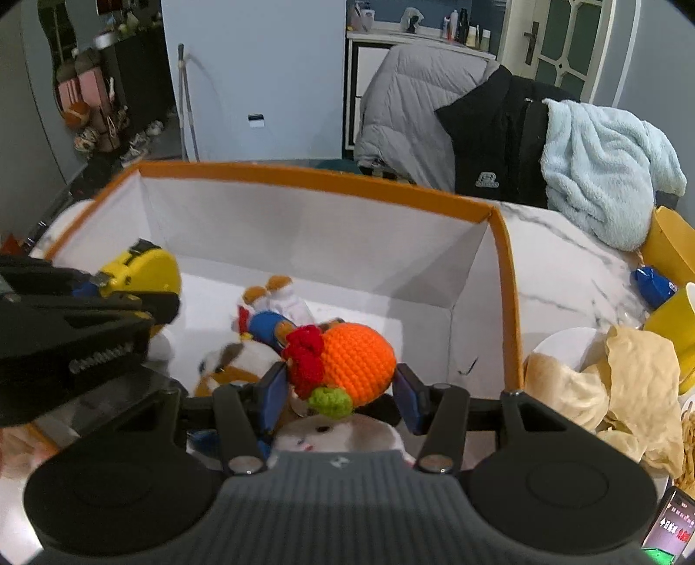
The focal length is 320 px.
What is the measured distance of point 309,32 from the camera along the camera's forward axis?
3.816ft

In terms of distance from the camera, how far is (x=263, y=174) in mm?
216

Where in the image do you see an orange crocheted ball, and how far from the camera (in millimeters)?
(356, 361), 127 millimeters

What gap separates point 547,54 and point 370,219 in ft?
5.119

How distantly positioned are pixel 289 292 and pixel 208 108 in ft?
5.616

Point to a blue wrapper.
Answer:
(654,285)

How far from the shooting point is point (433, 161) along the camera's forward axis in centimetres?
67.9

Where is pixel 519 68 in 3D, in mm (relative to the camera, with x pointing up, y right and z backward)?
(1139, 894, -1170)

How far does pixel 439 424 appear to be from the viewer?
0.074 m

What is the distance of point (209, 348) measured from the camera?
0.817 ft

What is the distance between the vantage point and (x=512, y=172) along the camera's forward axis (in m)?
0.487

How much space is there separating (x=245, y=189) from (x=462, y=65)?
621 mm

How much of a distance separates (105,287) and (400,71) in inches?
29.30

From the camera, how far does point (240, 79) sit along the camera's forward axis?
4.373 feet

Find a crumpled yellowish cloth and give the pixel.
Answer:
(617, 391)

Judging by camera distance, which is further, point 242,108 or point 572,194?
point 242,108

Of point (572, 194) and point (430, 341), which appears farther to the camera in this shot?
point (572, 194)

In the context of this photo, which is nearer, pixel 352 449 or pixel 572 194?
pixel 352 449

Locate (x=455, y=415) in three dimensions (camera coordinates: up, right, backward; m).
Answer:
(-0.032, 0.029, -0.077)

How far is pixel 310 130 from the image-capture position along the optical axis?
1605 mm
